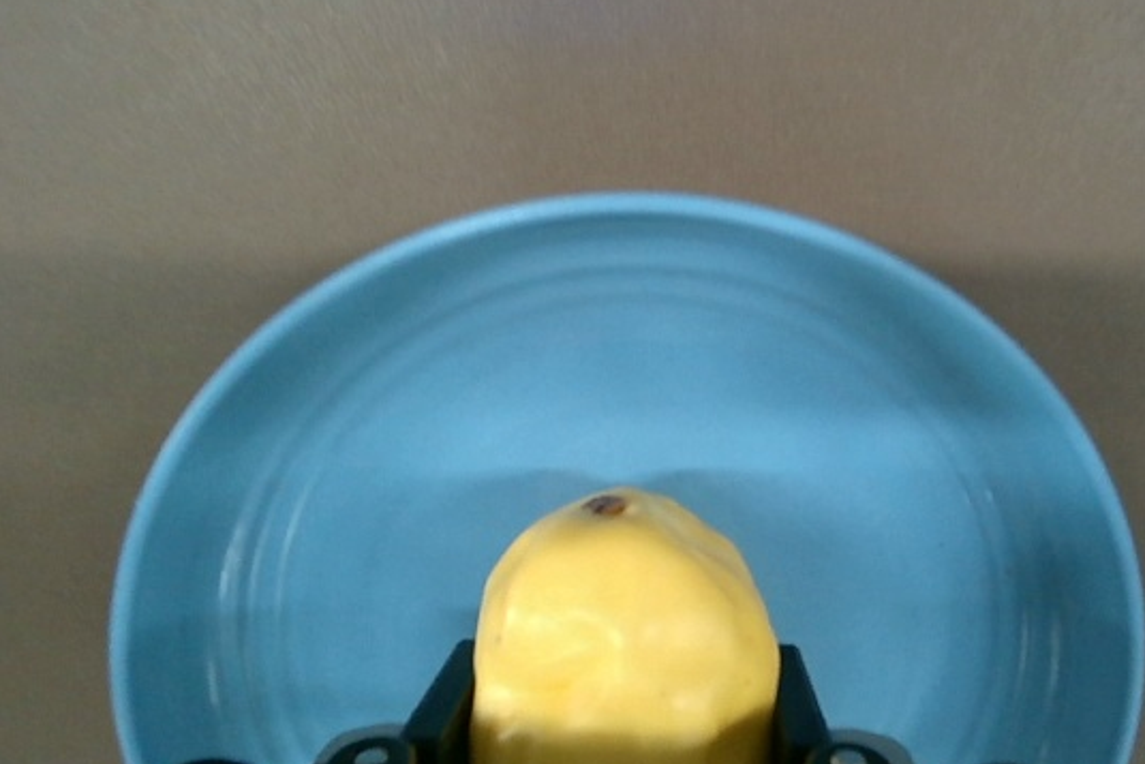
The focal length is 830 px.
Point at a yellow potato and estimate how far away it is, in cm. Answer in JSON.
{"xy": [623, 645], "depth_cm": 12.6}
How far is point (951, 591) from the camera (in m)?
0.173
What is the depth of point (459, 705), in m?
0.135
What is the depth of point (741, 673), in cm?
12.8
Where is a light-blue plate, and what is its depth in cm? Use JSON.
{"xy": [728, 356], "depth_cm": 16.2}
